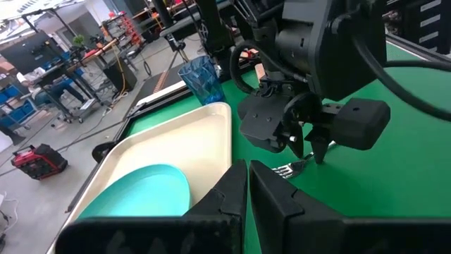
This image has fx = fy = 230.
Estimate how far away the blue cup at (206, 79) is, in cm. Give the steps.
True size: about 7.7 cm
Opposite edges: (188, 87), (217, 76)
Size in the image = sqrt((217 - 188)^2 + (87 - 76)^2) = 31 px
Depth = focal length * true size / size in the image = 230 * 7.7 / 31 = 57.1 cm
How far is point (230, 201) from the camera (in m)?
0.065
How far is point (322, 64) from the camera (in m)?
0.150
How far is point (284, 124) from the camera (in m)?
0.231
